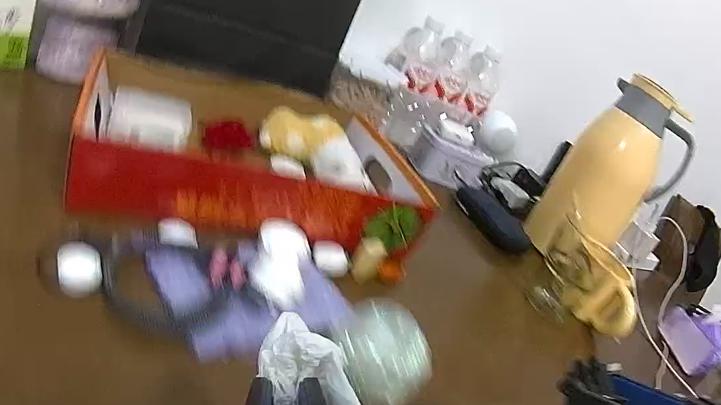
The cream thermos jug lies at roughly 0.576 m from the camera.
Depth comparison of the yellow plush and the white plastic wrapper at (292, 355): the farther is the yellow plush.
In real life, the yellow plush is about 0.076 m long.
